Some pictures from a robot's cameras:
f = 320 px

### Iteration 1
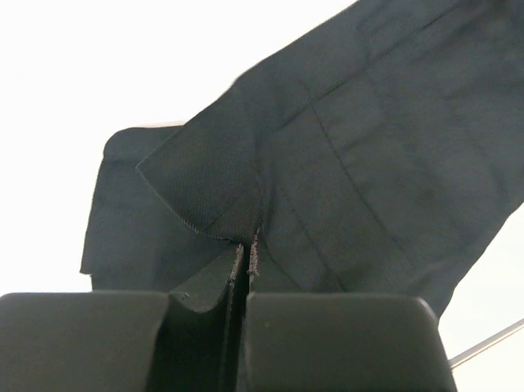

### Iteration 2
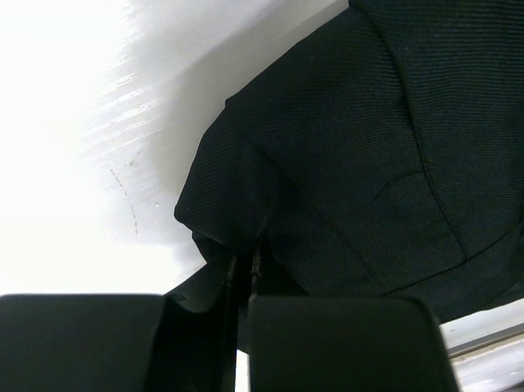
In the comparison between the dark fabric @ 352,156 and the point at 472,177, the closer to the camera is the dark fabric @ 352,156.
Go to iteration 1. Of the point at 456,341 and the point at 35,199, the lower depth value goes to the point at 35,199.
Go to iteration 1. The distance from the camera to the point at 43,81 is 16.9 cm.
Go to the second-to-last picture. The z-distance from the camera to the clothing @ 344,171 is 19.9 cm.
